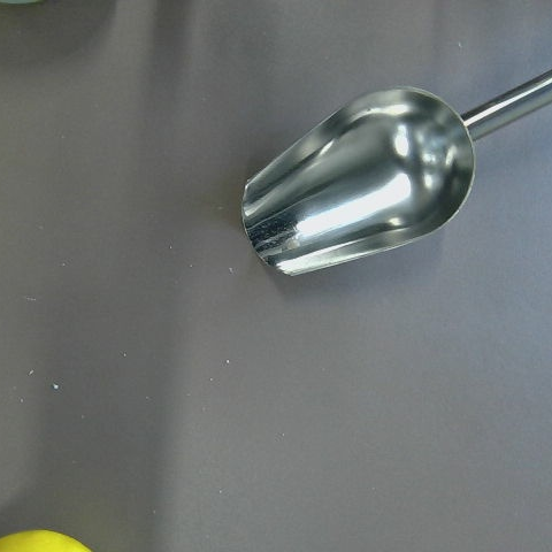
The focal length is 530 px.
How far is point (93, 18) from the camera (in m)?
0.376
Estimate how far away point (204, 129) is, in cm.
37.1
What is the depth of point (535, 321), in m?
0.361
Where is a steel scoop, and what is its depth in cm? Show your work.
Pixel: (378, 177)
Edges: (403, 87), (447, 219)
Apparent span = √((447 - 403)² + (219 - 87)²) = 139 px
Actual span ≈ 8.7 cm
Depth = focal length × actual span / apparent span = 530 × 8.7 / 139 = 33.2 cm
